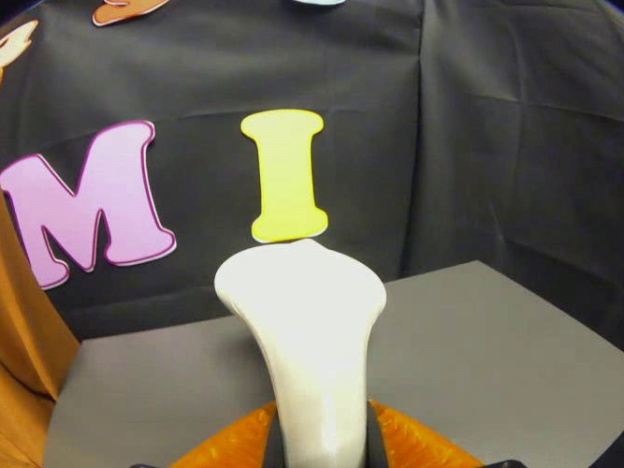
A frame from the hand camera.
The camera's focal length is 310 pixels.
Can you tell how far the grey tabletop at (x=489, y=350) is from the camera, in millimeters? 226 millimeters
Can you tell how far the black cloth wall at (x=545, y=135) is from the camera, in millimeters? 508 millimeters
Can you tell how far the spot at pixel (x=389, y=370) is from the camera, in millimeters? 220 millimeters
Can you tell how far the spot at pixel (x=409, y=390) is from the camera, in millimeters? 196 millimeters
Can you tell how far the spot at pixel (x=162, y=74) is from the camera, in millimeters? 487 millimeters
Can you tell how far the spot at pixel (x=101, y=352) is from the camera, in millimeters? 244 millimeters
